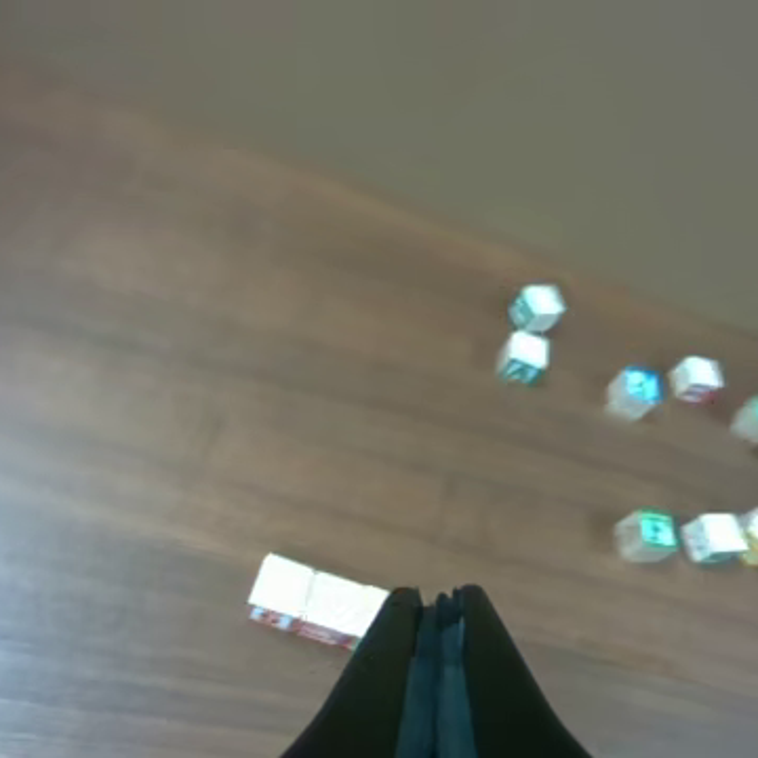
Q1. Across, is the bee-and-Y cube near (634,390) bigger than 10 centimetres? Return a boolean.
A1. False

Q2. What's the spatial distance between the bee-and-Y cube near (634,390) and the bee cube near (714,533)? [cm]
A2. 13.3 centimetres

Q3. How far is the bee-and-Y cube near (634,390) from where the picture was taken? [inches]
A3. 23.0 inches

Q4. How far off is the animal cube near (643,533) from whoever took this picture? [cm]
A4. 50.0 centimetres

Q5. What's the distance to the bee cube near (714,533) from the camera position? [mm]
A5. 525 millimetres

